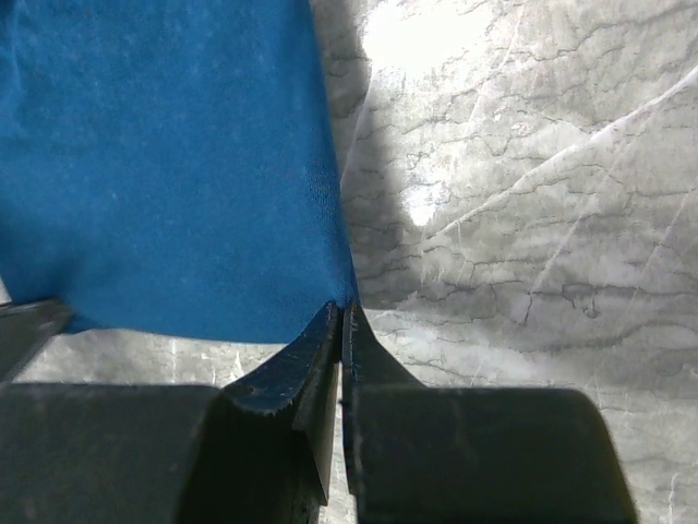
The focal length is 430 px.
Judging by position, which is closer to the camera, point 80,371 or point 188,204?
point 188,204

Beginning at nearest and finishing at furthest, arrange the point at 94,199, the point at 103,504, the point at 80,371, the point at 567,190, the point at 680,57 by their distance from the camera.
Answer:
the point at 103,504 < the point at 680,57 < the point at 567,190 < the point at 94,199 < the point at 80,371

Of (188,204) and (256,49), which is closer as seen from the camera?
(256,49)

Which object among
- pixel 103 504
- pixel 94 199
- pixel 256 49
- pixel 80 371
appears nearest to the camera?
pixel 103 504

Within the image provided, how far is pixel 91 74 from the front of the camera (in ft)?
0.60

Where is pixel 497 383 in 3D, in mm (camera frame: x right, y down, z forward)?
(52, 46, 157)

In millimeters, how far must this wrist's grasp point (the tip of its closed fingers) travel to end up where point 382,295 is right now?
23

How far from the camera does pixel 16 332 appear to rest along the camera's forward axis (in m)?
0.23

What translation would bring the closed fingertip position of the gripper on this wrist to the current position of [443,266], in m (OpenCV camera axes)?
(0.035, -0.016, 0.001)

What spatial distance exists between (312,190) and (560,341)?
3.98 inches

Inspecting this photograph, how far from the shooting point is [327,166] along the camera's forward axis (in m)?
0.15

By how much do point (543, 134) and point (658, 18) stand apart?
0.04 metres

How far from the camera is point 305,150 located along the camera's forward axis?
0.16 metres

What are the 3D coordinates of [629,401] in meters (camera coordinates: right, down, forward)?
(0.088, 0.046, 0.137)

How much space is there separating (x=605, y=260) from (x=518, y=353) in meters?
0.04

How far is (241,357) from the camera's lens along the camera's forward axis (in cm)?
21.9

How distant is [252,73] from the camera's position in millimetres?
152

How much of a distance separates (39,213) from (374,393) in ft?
0.86

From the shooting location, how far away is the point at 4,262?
248 mm

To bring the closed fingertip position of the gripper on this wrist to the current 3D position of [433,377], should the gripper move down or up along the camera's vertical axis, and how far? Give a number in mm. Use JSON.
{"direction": "down", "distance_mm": 28}

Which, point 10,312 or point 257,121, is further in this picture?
point 10,312

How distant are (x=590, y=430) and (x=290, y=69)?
0.14 meters

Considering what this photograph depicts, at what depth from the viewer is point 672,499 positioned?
0.14m

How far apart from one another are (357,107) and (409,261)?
5.6 centimetres

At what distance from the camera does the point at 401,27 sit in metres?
0.13

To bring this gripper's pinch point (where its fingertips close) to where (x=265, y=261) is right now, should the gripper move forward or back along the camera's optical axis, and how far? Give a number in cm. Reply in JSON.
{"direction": "forward", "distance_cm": 3.6}

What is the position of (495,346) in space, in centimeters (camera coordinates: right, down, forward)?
(4.9, 3.1, 15.2)
